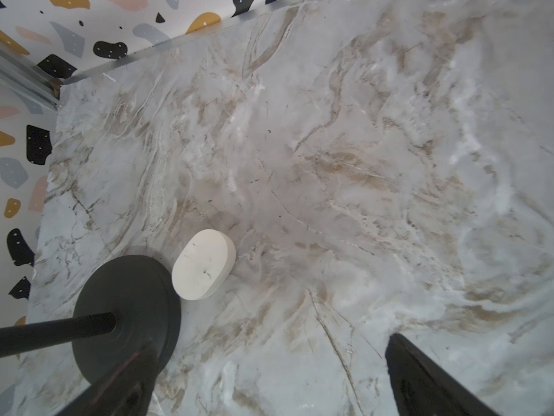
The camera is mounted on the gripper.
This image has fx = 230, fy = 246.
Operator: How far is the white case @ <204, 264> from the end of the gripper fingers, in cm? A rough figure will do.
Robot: 11 centimetres
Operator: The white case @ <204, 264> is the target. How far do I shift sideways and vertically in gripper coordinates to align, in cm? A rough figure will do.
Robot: left: 5 centimetres, then down: 3 centimetres
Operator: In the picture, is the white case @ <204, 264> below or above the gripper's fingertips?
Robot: above
